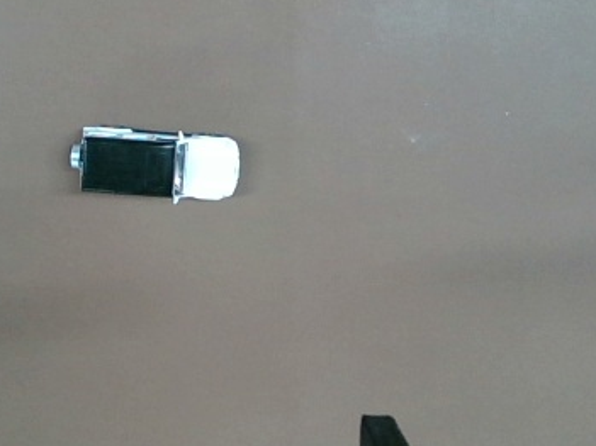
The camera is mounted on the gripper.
Which is farther from the spot the photo was taken from, the surface at <260, 397> or the surface at <85, 102>?
=> Of the surface at <260, 397> and the surface at <85, 102>, the camera is farther from the surface at <260, 397>.
Depth estimate for the surface at <494, 306>, please. Report lengths in centimeters.
=> The surface at <494, 306> sits 61.2 centimetres from the camera.
Tell me how far into the scene the surface at <265, 155> sits, measured from the camera. Report lengths in centimeters.
=> The estimated depth of the surface at <265, 155> from the camera is 54.8 centimetres.
At what distance from the camera does the surface at <348, 385> appear? Report lengths in centimeters.
=> Along the camera's viewing axis, the surface at <348, 385> is 60.7 centimetres out.
